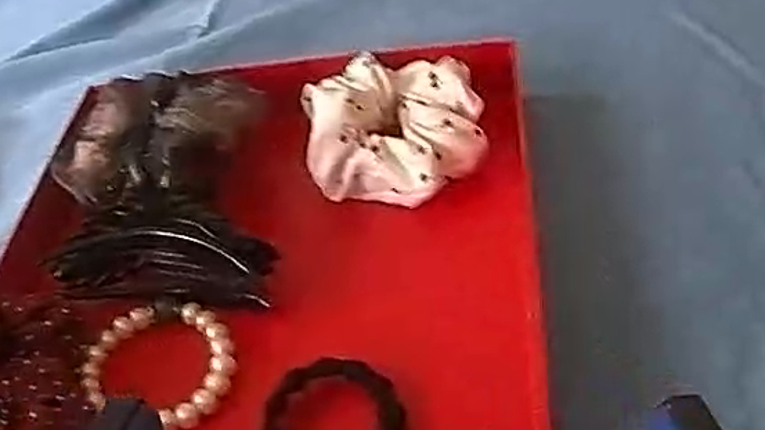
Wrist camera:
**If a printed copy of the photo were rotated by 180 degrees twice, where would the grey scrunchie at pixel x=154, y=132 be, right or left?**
Left.

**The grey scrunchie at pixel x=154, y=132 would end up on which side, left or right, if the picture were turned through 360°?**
Left.

